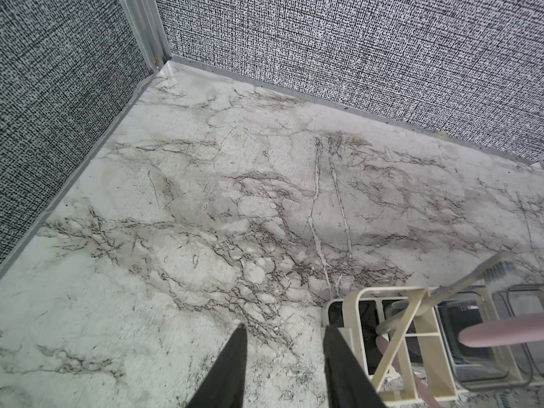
[request] Align with the grey toothbrush located at (496,269): left or right? Tell me briefly.
[reply] Hmm, right.
[request] How far forward, along the gripper's axis, is the grey toothbrush located at (496,269) from the tips of the jaws (mm)? Tell me briefly.
[reply] 47 millimetres ahead.
